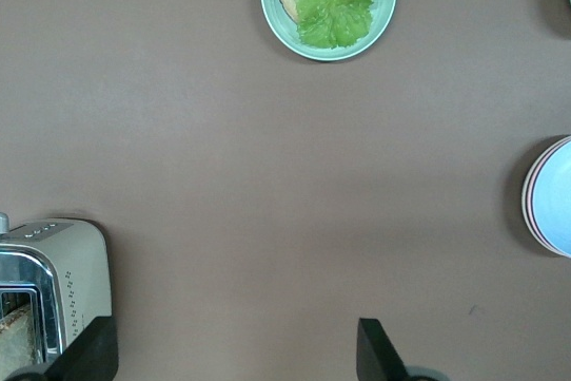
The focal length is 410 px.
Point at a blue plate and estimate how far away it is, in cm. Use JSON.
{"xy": [565, 189], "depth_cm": 63.8}
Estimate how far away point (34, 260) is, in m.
0.478
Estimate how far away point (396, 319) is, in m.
0.685
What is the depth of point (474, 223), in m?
0.661
